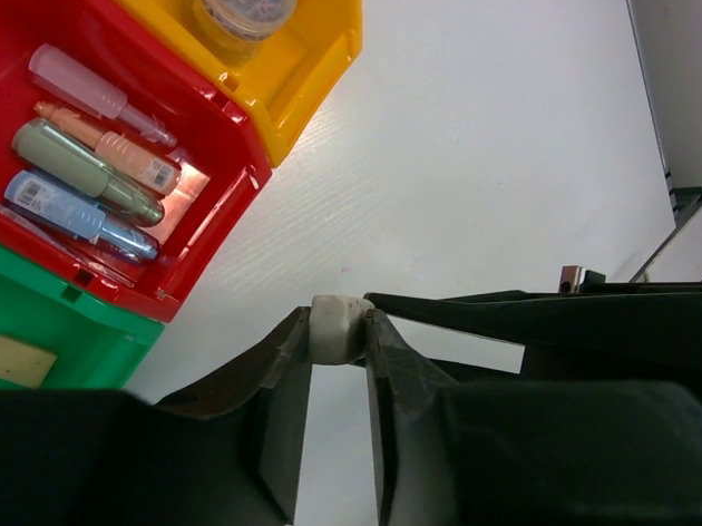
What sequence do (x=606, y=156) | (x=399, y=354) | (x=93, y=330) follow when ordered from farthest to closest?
(x=606, y=156)
(x=93, y=330)
(x=399, y=354)

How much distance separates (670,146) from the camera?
659 millimetres

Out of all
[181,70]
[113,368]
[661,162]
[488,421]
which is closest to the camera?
[488,421]

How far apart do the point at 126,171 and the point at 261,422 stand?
0.242m

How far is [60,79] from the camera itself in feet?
0.798

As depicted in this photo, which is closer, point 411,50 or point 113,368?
point 113,368

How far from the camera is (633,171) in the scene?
1.891 ft

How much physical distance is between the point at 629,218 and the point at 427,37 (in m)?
0.389

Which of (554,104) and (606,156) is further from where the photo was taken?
(606,156)

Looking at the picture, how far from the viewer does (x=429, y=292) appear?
411 millimetres

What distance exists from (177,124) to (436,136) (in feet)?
0.752

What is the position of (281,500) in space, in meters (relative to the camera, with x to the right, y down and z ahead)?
(-0.014, 0.046, 0.084)

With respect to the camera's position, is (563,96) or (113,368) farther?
(563,96)

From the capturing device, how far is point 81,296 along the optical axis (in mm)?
201

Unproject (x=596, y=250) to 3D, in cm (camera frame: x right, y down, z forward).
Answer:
(31.1, -1.6, 54.4)

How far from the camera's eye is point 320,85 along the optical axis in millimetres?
298

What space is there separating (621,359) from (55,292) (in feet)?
0.733

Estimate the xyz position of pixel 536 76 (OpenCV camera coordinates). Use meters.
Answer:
(0.200, -0.201, 0.465)

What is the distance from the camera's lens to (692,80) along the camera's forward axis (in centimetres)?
59.4

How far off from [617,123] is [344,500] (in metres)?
0.547

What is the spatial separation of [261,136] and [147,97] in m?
0.073

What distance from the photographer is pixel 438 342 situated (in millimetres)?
421

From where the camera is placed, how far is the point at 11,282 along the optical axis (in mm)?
249
